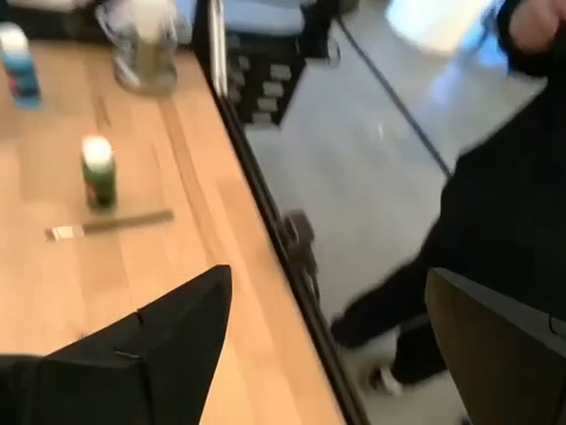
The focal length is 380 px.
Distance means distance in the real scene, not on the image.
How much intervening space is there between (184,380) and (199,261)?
41.7 centimetres

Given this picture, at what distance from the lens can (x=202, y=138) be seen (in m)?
0.606

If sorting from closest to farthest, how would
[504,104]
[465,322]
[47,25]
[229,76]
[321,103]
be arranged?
[465,322] → [47,25] → [229,76] → [321,103] → [504,104]

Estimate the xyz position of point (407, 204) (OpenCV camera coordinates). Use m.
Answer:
(0.656, -0.040, 1.993)

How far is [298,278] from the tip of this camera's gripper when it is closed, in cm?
40.3

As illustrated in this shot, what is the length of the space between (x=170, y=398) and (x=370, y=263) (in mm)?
1672

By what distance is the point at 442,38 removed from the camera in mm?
3112

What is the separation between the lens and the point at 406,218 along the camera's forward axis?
193.0cm

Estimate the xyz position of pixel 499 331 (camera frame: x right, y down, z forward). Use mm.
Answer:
(42, 23, 73)

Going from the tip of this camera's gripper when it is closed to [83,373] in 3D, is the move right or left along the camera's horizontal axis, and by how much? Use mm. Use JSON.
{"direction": "left", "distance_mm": 36}

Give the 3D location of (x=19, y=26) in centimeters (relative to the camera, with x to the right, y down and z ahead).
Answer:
(-40.0, -28.2, 58.7)

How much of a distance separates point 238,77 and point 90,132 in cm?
35.6

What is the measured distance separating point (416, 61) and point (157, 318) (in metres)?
3.462

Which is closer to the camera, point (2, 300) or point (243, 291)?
point (2, 300)

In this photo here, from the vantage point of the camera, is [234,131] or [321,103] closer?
[234,131]

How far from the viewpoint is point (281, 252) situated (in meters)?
0.524

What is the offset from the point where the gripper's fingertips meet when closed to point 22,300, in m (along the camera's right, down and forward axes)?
(-0.277, 0.069, 0.281)

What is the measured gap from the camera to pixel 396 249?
1.779 metres

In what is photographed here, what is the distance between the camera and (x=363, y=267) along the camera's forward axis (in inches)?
64.89

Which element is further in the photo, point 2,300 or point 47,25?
point 47,25

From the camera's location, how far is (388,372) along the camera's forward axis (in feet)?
4.231

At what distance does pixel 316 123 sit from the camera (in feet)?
7.062

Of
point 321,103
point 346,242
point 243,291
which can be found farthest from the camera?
point 321,103

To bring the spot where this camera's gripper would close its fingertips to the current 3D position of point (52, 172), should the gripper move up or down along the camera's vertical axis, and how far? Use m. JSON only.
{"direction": "up", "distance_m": 0.070}

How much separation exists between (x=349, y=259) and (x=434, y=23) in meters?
2.459

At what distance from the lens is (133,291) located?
1.416ft

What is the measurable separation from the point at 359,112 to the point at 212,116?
73.86 inches
